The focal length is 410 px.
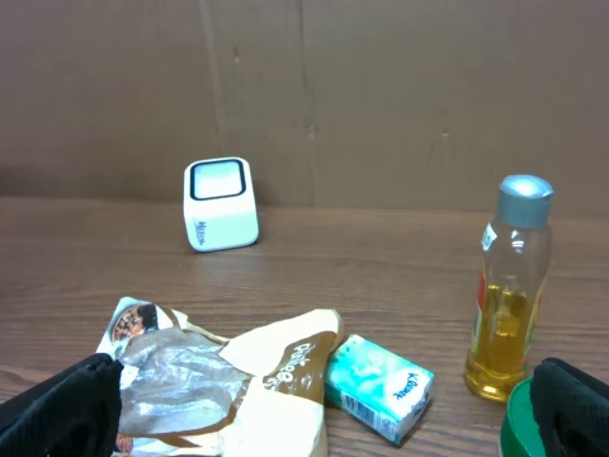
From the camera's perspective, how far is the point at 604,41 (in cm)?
45.2

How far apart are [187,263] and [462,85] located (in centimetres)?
41.9

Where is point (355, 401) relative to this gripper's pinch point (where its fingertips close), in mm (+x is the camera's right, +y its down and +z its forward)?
(29, 88, 193)

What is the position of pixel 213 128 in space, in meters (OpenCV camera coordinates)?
(-0.139, -0.154, 0.647)

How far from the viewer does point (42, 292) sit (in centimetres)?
49.0

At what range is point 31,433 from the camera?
72 mm

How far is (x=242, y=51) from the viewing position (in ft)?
1.900

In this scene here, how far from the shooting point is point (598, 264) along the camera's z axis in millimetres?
442

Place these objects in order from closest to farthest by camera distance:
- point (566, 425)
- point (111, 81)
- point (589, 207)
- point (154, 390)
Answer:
point (566, 425) < point (154, 390) < point (589, 207) < point (111, 81)

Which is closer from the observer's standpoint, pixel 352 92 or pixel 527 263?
pixel 527 263

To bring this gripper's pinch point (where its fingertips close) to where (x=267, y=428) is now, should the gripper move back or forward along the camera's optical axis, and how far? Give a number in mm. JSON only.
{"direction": "forward", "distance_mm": 158}

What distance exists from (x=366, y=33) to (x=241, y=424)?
1.552 ft

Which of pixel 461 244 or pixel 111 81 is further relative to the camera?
pixel 111 81

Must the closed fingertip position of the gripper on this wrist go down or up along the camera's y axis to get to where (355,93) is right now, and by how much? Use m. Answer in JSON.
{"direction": "up", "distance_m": 0.220}

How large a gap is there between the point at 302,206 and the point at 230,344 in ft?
1.200

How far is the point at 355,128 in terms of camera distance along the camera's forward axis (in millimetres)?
583

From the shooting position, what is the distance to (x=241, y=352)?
1.041 feet

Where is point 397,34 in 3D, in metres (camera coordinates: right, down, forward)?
(0.119, -0.247, 0.514)

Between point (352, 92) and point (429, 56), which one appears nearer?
point (429, 56)

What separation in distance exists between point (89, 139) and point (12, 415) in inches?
29.51

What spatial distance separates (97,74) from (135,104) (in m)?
0.072

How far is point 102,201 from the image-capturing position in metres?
0.758

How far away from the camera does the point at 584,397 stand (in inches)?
2.83

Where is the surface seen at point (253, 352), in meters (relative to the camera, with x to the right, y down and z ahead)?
(-0.039, 0.095, 0.318)

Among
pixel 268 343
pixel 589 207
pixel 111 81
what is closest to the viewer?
pixel 268 343

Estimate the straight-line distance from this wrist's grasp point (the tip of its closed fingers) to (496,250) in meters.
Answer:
0.201

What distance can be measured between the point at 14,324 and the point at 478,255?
51.0 centimetres
